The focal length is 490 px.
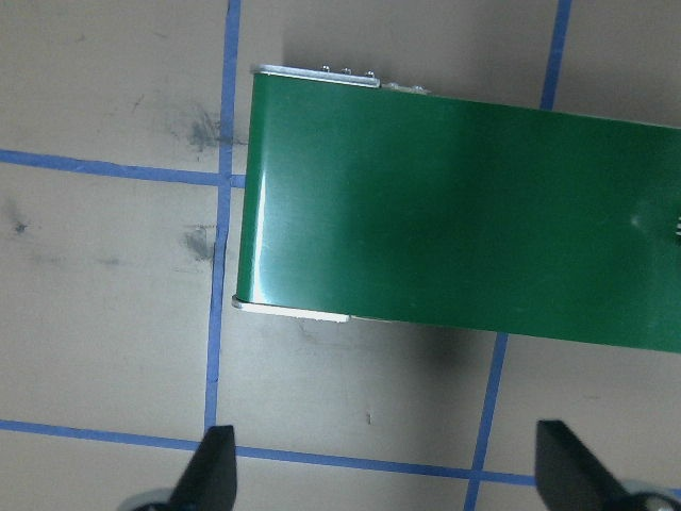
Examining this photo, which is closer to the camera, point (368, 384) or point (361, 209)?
point (361, 209)

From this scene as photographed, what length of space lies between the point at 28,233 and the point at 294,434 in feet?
0.915

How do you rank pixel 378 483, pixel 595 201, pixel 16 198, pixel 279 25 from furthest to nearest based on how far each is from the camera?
1. pixel 378 483
2. pixel 16 198
3. pixel 279 25
4. pixel 595 201

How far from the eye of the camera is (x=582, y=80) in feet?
1.221

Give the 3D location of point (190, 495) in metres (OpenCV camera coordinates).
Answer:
(-0.035, 0.054, 0.110)

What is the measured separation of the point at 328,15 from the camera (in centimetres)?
36.4

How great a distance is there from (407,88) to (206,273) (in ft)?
0.709

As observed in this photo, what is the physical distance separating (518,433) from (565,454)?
340 millimetres

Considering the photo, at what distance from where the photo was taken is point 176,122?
381 millimetres

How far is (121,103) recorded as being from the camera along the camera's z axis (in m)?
0.378

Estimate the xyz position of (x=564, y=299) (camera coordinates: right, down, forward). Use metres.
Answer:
(0.148, 0.032, 0.334)

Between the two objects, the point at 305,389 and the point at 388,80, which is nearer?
the point at 388,80

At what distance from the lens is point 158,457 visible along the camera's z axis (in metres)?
0.440

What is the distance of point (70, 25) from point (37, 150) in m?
0.099

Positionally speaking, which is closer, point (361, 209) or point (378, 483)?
point (361, 209)

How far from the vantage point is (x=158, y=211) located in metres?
0.395

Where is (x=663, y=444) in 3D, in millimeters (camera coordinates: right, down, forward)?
(281, 170, 434)

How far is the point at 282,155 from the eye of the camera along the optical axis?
317mm

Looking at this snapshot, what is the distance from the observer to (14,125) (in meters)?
0.382

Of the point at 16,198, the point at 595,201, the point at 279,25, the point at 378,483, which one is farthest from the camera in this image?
the point at 378,483

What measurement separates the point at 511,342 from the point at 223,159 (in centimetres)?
28.0

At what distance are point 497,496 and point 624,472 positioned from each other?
0.115m

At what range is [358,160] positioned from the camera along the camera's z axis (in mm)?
318
